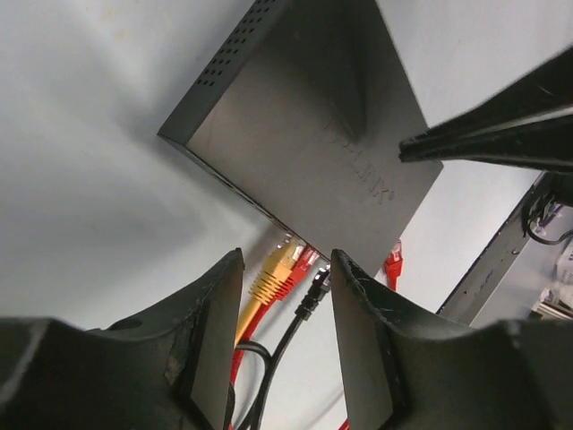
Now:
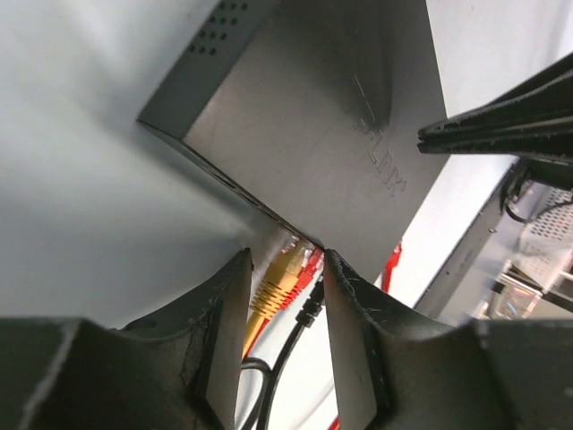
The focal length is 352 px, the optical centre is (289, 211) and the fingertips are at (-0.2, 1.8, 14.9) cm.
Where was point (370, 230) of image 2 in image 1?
[357, 232]
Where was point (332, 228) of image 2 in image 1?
[322, 229]
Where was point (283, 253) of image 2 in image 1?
[277, 247]
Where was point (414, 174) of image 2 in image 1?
[401, 184]
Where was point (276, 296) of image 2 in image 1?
[271, 284]
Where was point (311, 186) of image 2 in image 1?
[294, 188]
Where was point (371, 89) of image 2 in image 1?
[346, 107]
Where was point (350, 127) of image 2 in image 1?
[329, 141]
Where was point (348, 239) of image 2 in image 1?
[339, 240]
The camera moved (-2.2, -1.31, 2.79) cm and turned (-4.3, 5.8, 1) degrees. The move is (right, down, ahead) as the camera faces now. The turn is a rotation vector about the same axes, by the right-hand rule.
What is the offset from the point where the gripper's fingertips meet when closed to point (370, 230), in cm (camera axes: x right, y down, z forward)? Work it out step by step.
In image 1: (357, 232)
Lens distortion: small
Corrected for the turn = (357, 232) rotated by (4.3, -5.8, -1) degrees = (321, 205)
Disparity in x = 321 - 370 = -49 px
Pixels from centre = 321 - 289 = 32 px
Depth = (focal length · move right - pixels from centre · move ahead) / disparity = (352 · (-2.2) - 32 · 2.79) / (-49) = (-774.4 - 89.28) / (-49) = -863.68 / (-49) = 17.6 cm
Right of the camera = (x - centre x) · depth / focal length = (370 - 289) · 17.6 / 352 = 4.1 cm
Down from the camera = (y - centre y) · depth / focal length = (230 - 211) · 17.6 / 352 = 1.0 cm
Offset = (right, down, depth) - fingertips = (4.1, 1.0, 17.6) - (-0.2, 1.8, 14.9) = (4.3, -0.8, 2.7) cm
Between the fingers? no
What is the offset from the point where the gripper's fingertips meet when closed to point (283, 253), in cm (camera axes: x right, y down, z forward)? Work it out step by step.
In image 1: (277, 247)
Lens distortion: small
Corrected for the turn = (277, 247) rotated by (4.3, -5.8, -1) degrees = (242, 221)
Disparity in x = 242 - 283 = -41 px
Pixels from centre = 242 - 289 = -47 px
Depth = (focal length · move right - pixels from centre · move ahead) / disparity = (352 · (-2.2) - (-47) · 2.79) / (-41) = (-774.4 - (-131.13)) / (-41) = -643.27 / (-41) = 15.7 cm
Right of the camera = (x - centre x) · depth / focal length = (283 - 289) · 15.7 / 352 = -0.3 cm
Down from the camera = (y - centre y) · depth / focal length = (253 - 211) · 15.7 / 352 = 1.9 cm
Offset = (right, down, depth) - fingertips = (-0.3, 1.9, 15.7) - (-0.2, 1.8, 14.9) = (-0.1, 0.1, 0.8) cm
Between the fingers? yes
